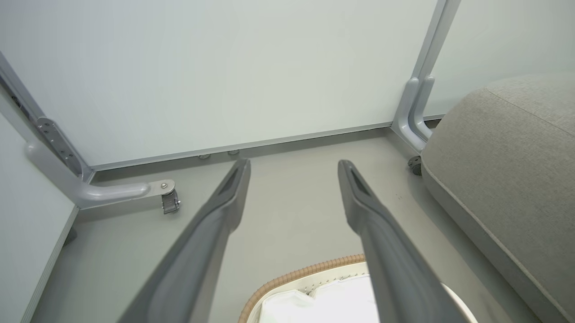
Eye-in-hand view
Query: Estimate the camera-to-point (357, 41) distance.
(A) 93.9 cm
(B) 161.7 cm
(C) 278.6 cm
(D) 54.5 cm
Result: D
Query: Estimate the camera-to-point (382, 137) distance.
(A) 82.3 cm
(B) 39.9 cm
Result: A
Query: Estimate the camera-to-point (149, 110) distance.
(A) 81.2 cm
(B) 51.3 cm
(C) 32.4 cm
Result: B
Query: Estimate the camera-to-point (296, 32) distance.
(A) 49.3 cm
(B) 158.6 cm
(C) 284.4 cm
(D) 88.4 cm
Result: A
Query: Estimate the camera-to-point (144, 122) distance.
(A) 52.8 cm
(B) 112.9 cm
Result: A
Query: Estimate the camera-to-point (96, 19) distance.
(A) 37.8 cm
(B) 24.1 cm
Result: A
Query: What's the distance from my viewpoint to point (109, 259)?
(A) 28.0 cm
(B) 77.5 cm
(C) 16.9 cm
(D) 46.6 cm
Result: D
